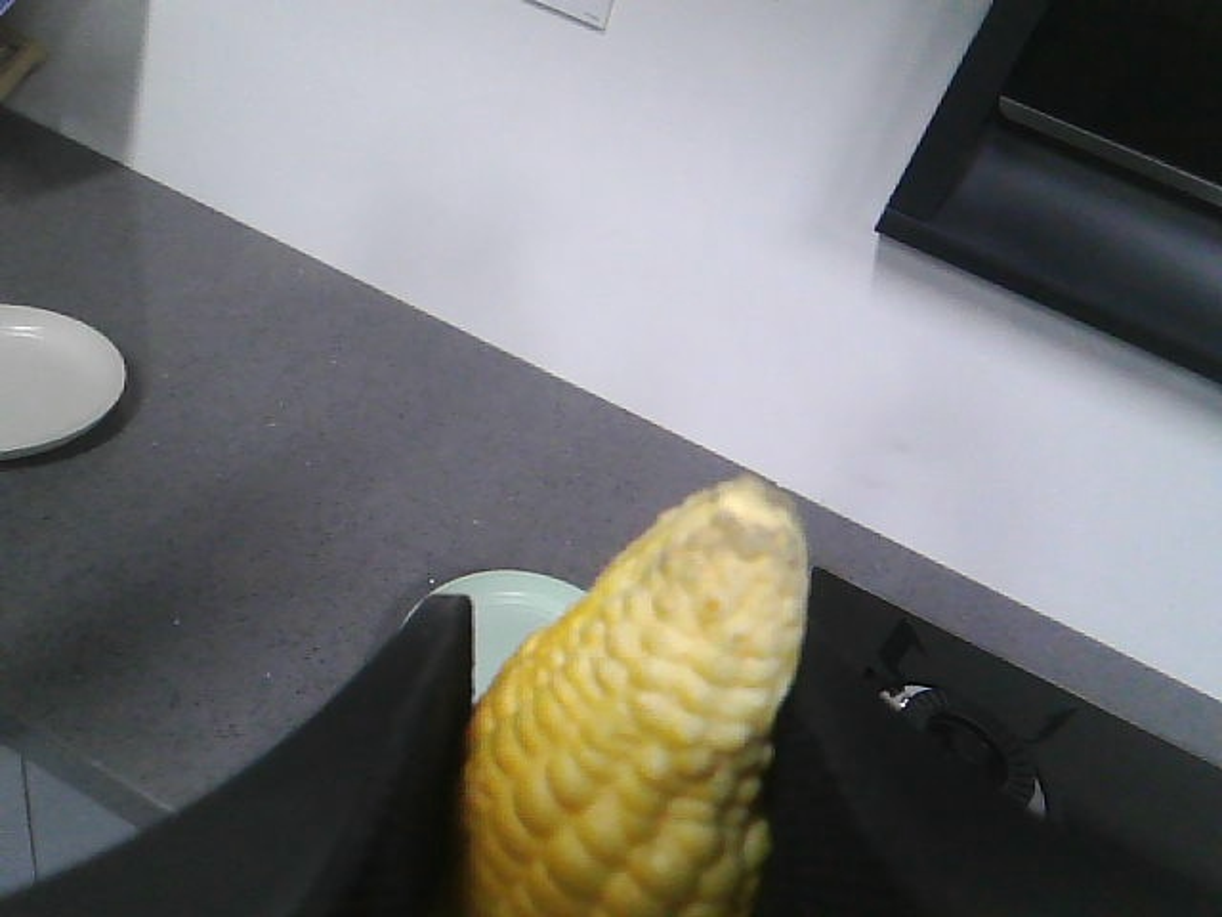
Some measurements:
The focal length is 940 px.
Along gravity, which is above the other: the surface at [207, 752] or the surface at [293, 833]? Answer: the surface at [293, 833]
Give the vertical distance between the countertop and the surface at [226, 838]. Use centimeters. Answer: 51.2 cm
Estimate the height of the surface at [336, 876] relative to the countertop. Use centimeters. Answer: 51.7 cm
